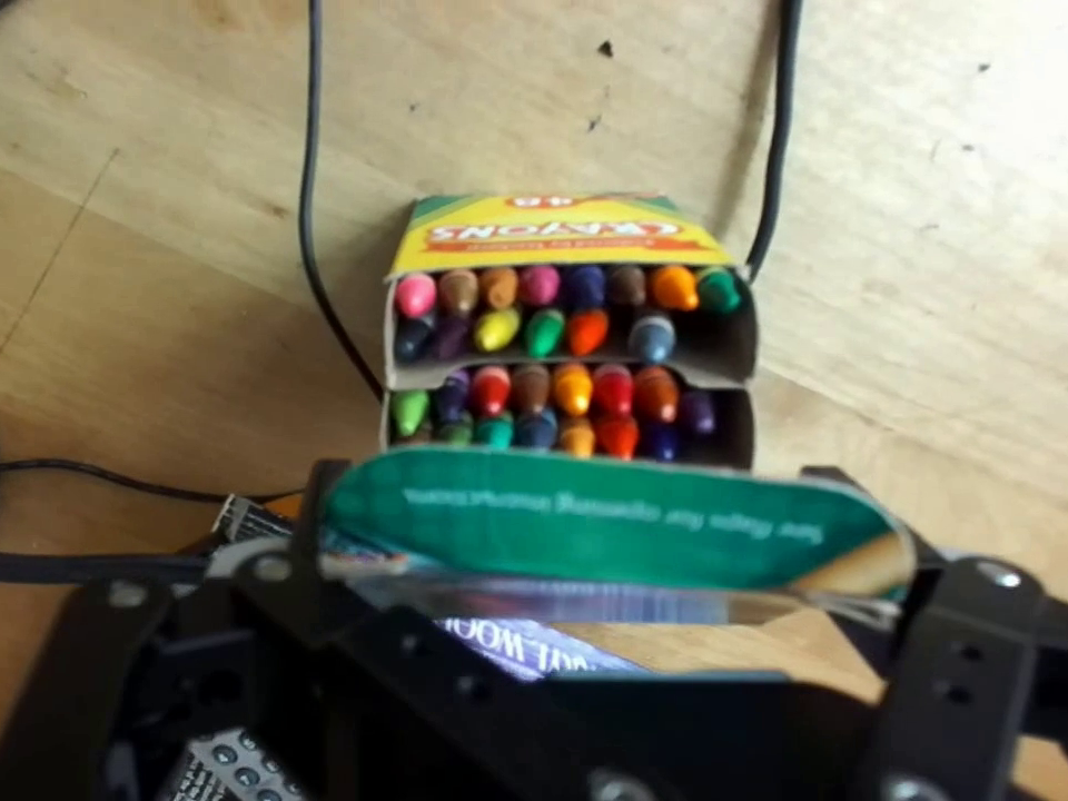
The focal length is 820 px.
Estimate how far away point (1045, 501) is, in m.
0.28
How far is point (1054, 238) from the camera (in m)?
0.24
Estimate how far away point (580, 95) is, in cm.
23.5
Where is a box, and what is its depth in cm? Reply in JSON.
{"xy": [617, 229], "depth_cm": 19.6}
